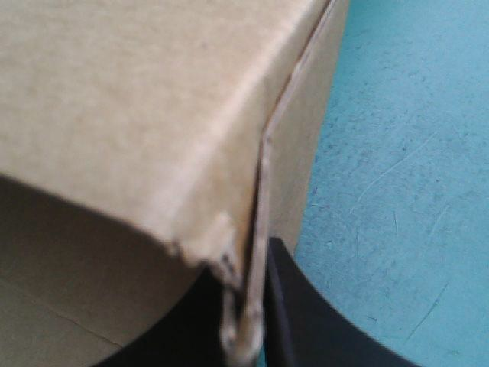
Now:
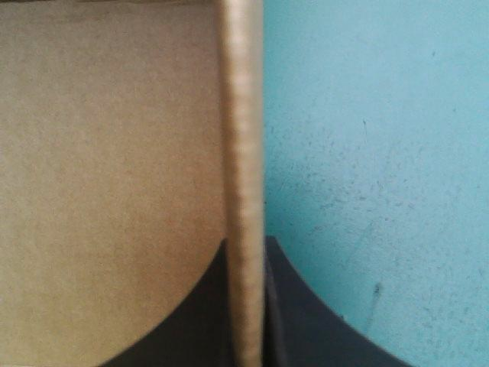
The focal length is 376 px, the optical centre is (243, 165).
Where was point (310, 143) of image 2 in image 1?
[473, 103]
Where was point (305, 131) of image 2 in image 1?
[467, 90]
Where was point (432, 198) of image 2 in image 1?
out of view
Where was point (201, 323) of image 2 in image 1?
on the gripper
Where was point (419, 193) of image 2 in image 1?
out of view
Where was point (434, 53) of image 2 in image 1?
out of view
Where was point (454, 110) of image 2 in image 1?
out of view
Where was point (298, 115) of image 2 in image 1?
[460, 73]
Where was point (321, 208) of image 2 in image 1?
[481, 174]
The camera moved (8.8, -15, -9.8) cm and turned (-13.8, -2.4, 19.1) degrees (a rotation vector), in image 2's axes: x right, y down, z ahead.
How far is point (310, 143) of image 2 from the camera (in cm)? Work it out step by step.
In image 1: (473, 103)
Lens distortion: small
Corrected for the turn = (473, 103) rotated by (13.8, 2.4, -19.1) degrees = (466, -85)
Parallax in y = -85 - 143 = -228 px
Pixels from centre = -85 - 165 = -250 px
Depth = (focal length × move down - pixels from centre × move ahead) / parallax = (376 × (-15) - (-250) × (-9.8)) / (-228) = (-5640 - 2450) / (-228) = -8090 / (-228) = 35.5 cm
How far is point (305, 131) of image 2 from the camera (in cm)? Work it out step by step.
In image 1: (467, 90)
Lens distortion: small
Corrected for the turn = (467, 90) rotated by (13.8, 2.4, -19.1) degrees = (456, -98)
Parallax in y = -98 - 131 = -229 px
Pixels from centre = -98 - 165 = -263 px
Depth = (focal length × move down - pixels from centre × move ahead) / parallax = (376 × (-15) - (-263) × (-9.8)) / (-229) = (-5640 - 2577.4) / (-229) = -8217.4 / (-229) = 35.9 cm
